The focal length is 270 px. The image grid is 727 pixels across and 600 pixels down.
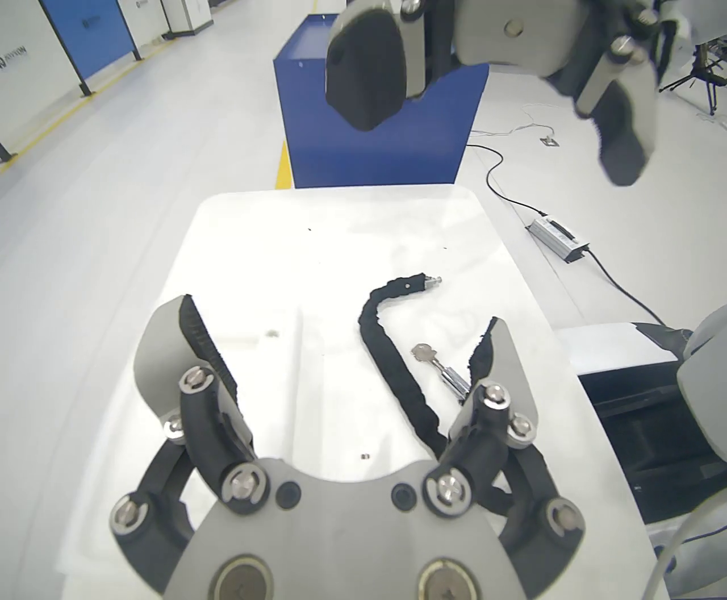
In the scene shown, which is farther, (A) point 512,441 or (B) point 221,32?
(B) point 221,32

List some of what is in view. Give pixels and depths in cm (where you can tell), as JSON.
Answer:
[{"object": "power brick", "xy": [558, 240], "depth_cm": 128.7}, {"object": "chain", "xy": [391, 351]}, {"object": "metal pin", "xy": [432, 278], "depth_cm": 43.1}]

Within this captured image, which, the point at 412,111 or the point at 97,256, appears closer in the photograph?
the point at 412,111

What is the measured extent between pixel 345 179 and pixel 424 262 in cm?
33.5

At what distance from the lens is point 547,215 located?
1391 mm

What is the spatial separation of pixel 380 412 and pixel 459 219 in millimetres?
411

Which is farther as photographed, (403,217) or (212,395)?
(403,217)

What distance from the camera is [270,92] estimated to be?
8.506ft

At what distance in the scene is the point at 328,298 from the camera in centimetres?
42.7

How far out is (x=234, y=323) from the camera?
366mm

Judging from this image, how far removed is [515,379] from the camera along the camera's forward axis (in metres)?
0.089

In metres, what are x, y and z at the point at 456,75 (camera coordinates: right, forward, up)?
(0.207, 0.496, 0.438)

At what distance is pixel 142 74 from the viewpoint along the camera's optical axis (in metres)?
3.216

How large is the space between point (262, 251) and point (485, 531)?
0.493 m

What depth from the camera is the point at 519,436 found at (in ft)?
0.249

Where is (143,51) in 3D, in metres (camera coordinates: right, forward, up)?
(-3.256, 3.913, 4.033)

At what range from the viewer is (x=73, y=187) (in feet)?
5.639

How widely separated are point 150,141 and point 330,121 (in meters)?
2.333
